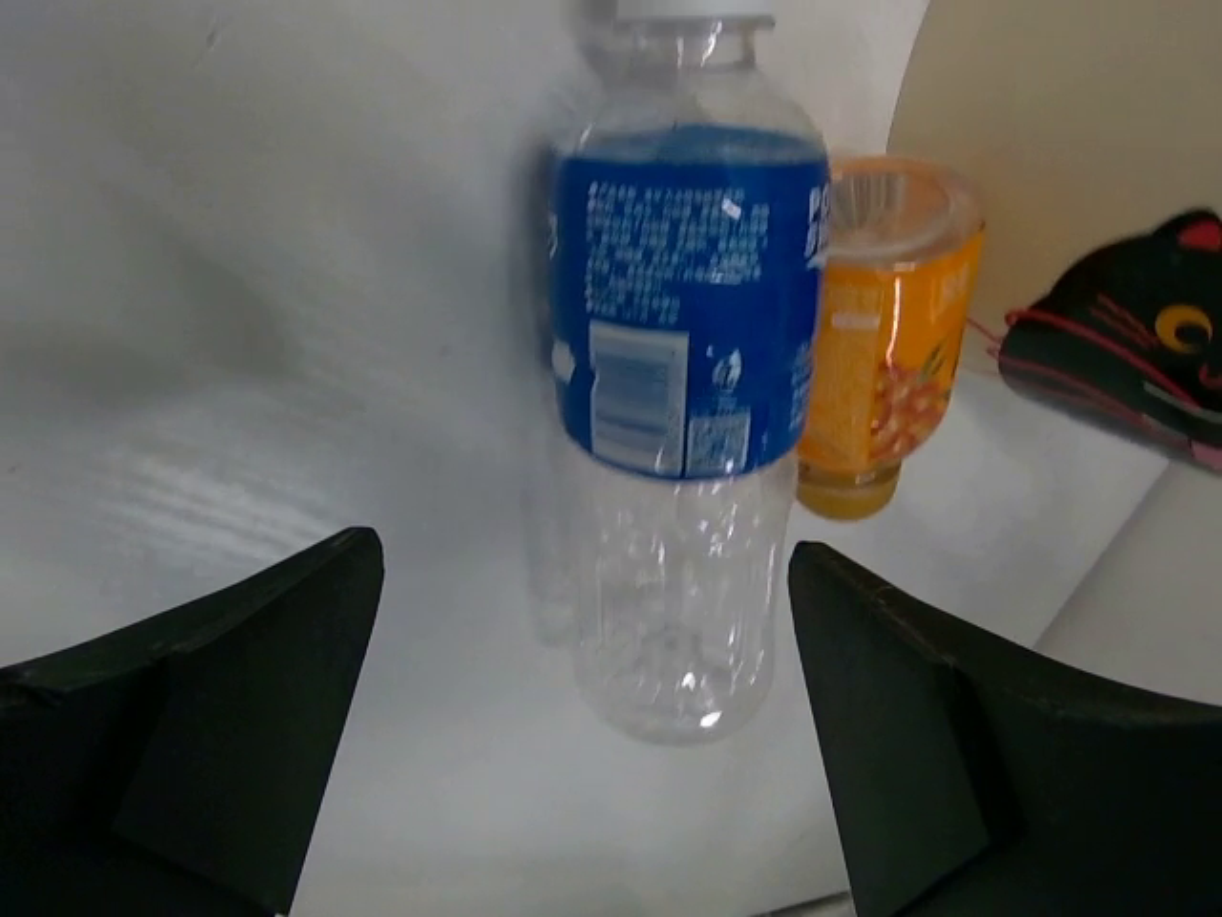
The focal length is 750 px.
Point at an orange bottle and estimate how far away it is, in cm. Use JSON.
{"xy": [905, 214], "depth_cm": 19.7}
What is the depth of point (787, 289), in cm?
15.4
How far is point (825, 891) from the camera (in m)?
0.65
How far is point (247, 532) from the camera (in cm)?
17.9
